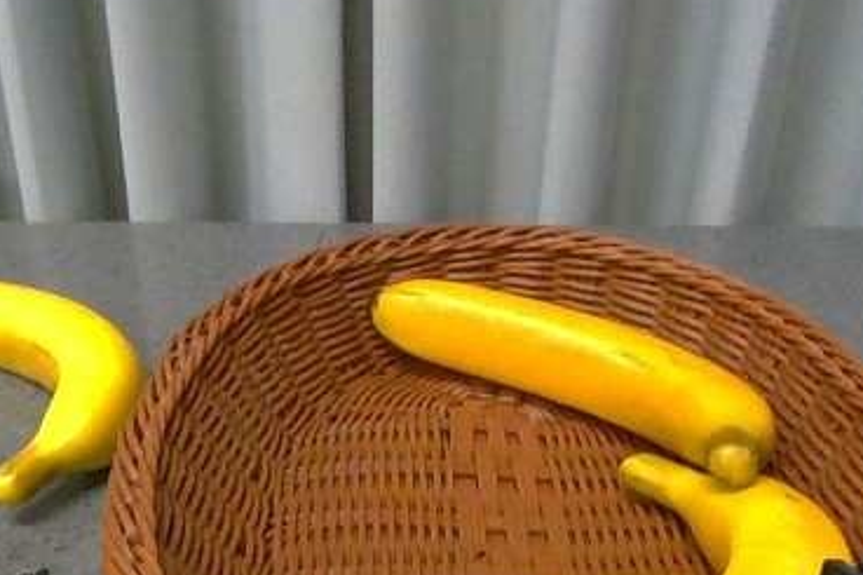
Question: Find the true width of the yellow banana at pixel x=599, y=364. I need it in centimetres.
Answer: 3.8 cm wide.

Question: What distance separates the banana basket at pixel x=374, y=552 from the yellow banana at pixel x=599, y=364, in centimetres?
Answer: Roughly 12.4 cm in a straight line.

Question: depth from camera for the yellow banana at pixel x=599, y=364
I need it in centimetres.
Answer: That's 37.7 cm.

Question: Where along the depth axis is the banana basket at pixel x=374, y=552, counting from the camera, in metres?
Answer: The camera is 0.329 m from the banana basket at pixel x=374, y=552.

